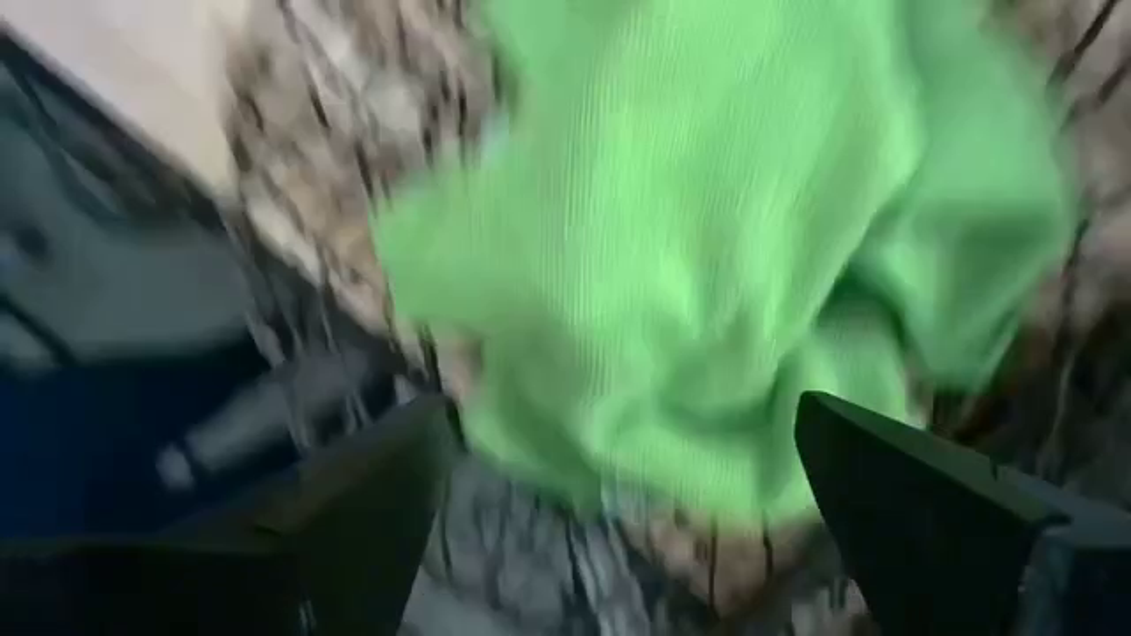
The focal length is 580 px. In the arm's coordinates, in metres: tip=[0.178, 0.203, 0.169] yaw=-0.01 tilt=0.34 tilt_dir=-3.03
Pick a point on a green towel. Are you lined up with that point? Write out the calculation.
Green towel: pixel (709, 230)
Where the gripper would land: (684, 304)
Offset right in the image ≈ 0.004 m
Offset up in the image ≈ 0.020 m
Image right, in the arm's axes = (cos(yaw), sin(yaw)) = (cos(-0.01), sin(-0.01)) = (1.000, -0.010)
Image up, in the arm's axes = (-sin(yaw), cos(yaw)) = (0.010, 1.000)
Move = offset right × image right + offset up × image up = 0.004 × (1.000, -0.010) + 0.020 × (0.010, 1.000) = (0.004, 0.020) m
New position = tip + move = (0.178, 0.203) + (0.004, 0.020) = (0.182, 0.223) m
Length of the move = √(0.004² + 0.020²) = 0.02040 m
Lined up (within 0.02 m)? 0.02040 ≥ 0.02, so no
